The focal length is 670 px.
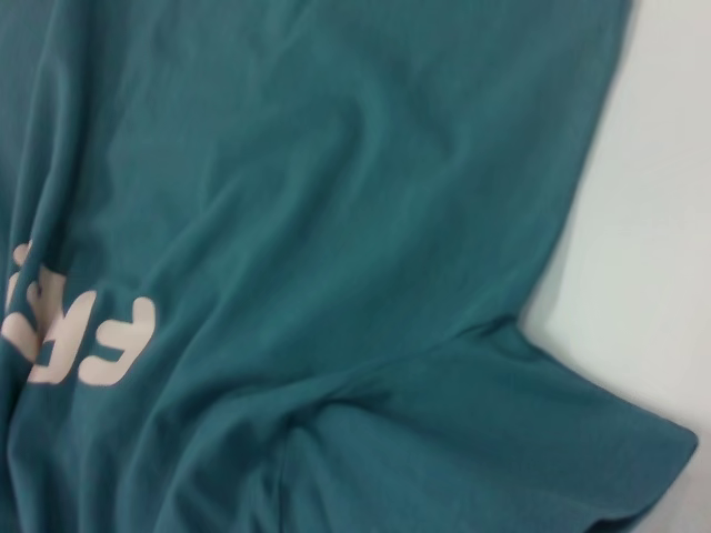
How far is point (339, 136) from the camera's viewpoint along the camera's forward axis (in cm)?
32.5

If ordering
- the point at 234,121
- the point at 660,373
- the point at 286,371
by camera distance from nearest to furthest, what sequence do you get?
1. the point at 660,373
2. the point at 286,371
3. the point at 234,121

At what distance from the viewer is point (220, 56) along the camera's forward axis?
373mm

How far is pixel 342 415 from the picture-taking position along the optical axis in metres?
0.27

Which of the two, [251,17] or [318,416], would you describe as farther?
[251,17]

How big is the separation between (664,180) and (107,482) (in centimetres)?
26.9

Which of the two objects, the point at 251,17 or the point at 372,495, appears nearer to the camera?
the point at 372,495

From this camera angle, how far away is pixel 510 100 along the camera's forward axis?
297mm

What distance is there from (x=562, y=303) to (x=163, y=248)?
0.20m

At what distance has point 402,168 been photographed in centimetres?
30.6

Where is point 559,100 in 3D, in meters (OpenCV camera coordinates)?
(0.084, -0.072, 0.290)

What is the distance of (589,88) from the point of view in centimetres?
28.7

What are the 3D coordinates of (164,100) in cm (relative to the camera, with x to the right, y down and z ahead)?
(-10.9, -9.3, 37.7)

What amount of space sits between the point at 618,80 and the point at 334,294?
0.15 meters

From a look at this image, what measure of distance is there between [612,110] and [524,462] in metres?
0.15

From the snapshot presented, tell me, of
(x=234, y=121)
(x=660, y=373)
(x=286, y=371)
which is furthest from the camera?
(x=234, y=121)

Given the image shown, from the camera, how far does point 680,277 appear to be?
249mm

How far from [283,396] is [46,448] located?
126 millimetres

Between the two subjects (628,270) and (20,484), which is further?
(20,484)

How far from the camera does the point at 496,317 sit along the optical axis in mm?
269

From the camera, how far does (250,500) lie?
0.28 meters

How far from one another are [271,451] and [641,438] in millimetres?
142

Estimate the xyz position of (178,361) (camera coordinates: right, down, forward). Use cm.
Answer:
(-8.5, 4.3, 31.2)
